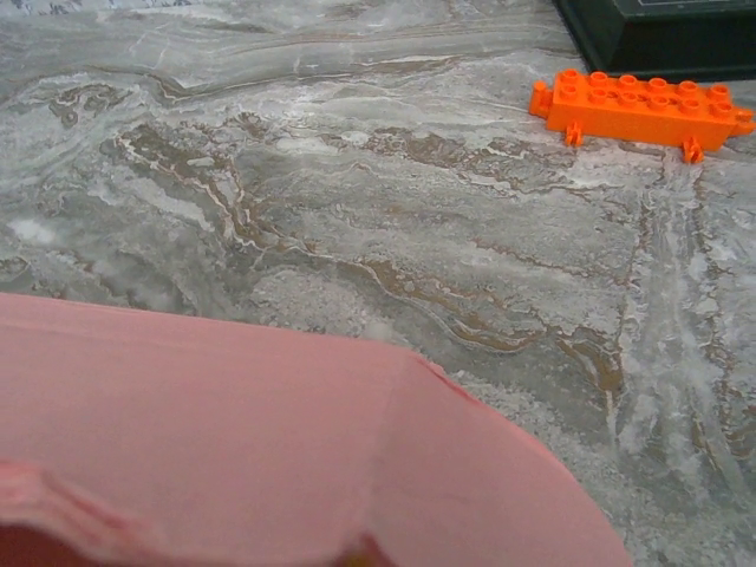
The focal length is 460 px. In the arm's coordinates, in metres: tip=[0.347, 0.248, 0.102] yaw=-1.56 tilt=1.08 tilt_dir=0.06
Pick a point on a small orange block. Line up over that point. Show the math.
Small orange block: at (691, 117)
Going straight down, the gripper lands at: (405, 527)
Offset right in the image ≈ 0.165 m
Offset up in the image ≈ 0.192 m
Image right, in the arm's axes = (cos(yaw), sin(yaw)) = (cos(-1.56), sin(-1.56)) = (0.011, -1.000)
Image up, in the arm's axes = (-sin(yaw), cos(yaw)) = (1.000, 0.011)
Move = offset right × image right + offset up × image up = 0.165 × (0.011, -1.000) + 0.192 × (1.000, 0.011) = (0.194, -0.163) m
Target = tip + move = (0.347, 0.248) + (0.194, -0.163) = (0.541, 0.085) m
Distance to move = √(0.194² + (-0.163)²) = 0.253 m
Lined up already (within 0.02 m)? 0.253 ≥ 0.02, so no
